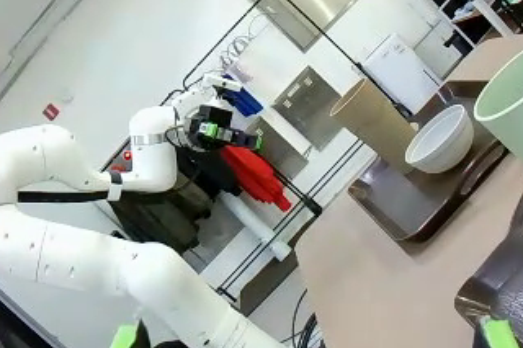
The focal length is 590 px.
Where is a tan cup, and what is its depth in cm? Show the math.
Location: (363, 110)
Opposite edges: (366, 143), (394, 109)
Size in pixels = sqrt((394 - 366)^2 + (143 - 109)^2) = 44 px
True size ≈ 7.0 cm
Distance = focal length * true size / size in pixels = 590 * 7.0 / 44 = 93.9 cm
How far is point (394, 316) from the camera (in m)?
0.658
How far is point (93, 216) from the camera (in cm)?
444.2
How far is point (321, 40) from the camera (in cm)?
450.3
